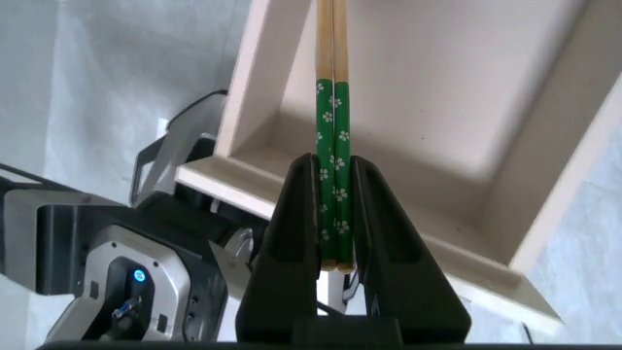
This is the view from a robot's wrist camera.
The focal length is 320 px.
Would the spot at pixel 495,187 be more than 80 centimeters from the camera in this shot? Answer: no
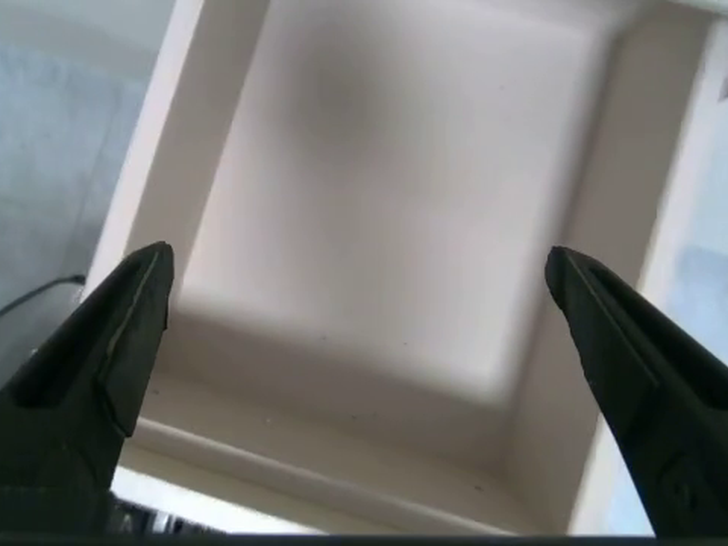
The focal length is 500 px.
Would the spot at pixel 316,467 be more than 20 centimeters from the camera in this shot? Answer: yes
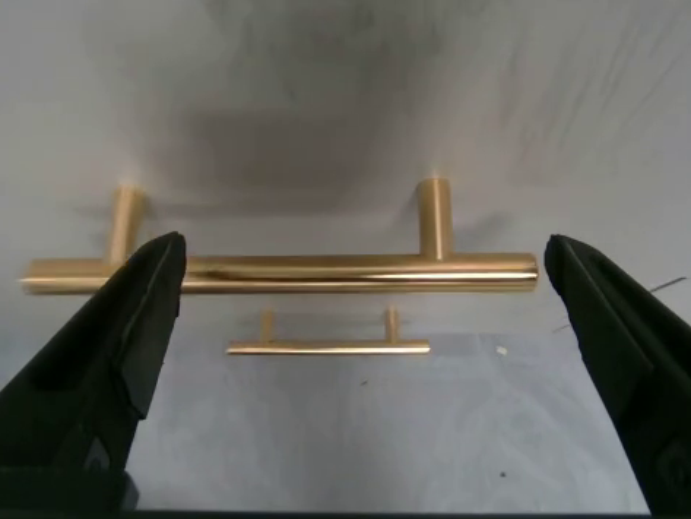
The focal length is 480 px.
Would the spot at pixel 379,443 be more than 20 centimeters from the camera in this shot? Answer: yes
